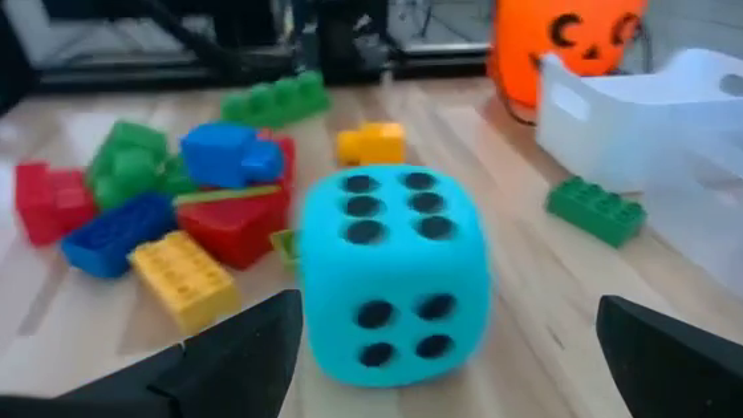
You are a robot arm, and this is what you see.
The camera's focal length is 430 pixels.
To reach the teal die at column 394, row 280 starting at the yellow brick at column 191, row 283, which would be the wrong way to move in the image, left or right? left
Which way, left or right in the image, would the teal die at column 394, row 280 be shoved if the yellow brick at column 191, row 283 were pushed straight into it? right
